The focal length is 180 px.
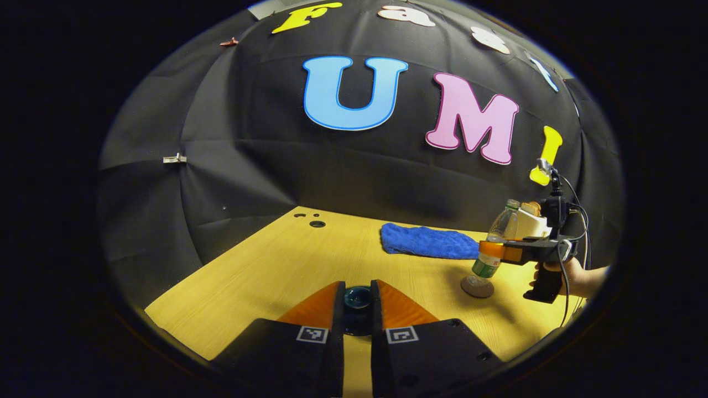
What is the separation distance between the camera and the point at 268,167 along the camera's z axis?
1.981 feet

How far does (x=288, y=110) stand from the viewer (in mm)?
488

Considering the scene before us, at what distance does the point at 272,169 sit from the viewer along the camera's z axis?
0.610 meters

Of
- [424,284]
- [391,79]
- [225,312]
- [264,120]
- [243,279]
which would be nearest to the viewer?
[225,312]

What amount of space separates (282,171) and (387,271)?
0.524 meters

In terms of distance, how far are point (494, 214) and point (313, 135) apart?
0.781 metres

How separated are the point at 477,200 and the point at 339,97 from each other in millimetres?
633

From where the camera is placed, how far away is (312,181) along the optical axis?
626mm

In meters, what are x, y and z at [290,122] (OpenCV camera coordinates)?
(-0.211, -0.315, 0.511)

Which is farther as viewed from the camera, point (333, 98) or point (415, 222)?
point (415, 222)

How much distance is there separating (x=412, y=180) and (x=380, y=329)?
55.2cm

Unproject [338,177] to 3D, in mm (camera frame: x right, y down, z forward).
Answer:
(-52, -111, 602)

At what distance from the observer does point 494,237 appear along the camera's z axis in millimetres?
266

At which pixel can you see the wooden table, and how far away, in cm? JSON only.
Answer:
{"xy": [265, 271], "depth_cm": 31.2}

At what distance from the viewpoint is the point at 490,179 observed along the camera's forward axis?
1.657ft

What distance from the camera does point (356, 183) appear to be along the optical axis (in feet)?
1.984

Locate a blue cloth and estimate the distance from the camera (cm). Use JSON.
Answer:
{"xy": [426, 241], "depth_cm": 49.1}

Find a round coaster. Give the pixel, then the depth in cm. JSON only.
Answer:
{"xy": [477, 287], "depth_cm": 29.2}

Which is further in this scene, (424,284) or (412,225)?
(412,225)

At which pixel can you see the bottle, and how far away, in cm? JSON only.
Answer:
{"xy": [504, 224], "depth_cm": 24.9}

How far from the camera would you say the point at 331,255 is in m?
0.420
